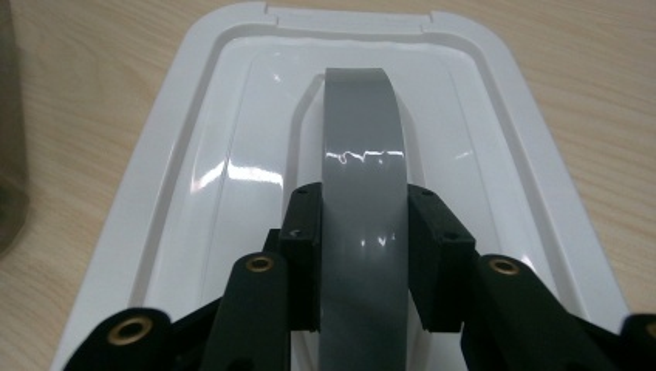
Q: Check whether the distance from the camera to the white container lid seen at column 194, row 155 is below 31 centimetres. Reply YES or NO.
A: YES
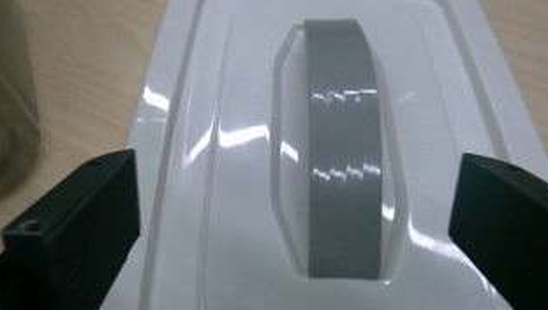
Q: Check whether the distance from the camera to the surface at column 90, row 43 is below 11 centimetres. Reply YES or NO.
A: NO
